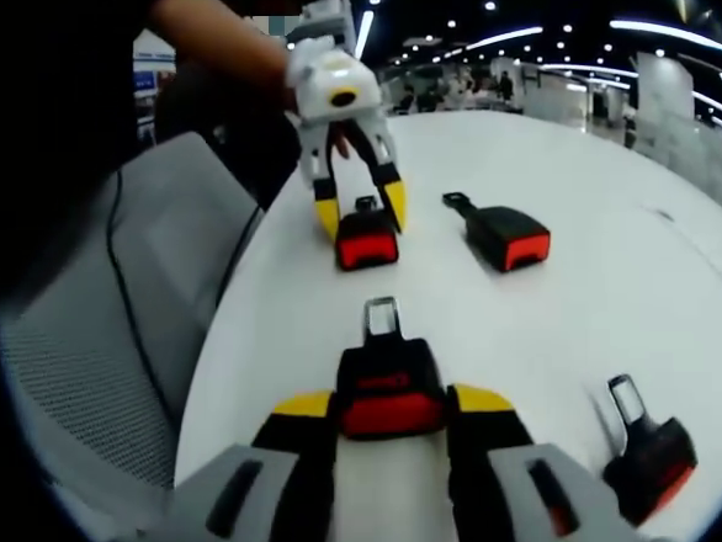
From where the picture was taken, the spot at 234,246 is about 12.6 inches away.
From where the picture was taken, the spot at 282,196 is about 17.5 inches away.
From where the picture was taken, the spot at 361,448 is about 4.2 inches away.
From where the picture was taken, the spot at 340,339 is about 6.5 inches away.
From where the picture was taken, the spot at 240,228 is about 13.6 inches away.
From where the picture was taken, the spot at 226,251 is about 11.9 inches away.
